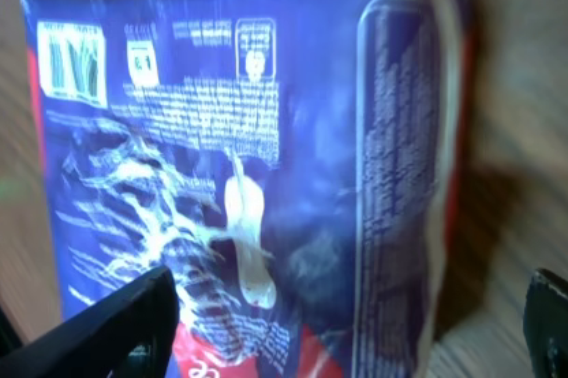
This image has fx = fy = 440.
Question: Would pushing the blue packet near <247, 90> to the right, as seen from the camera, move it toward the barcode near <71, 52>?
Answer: no

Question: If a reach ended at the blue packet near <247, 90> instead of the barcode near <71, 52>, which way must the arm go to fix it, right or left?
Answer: left

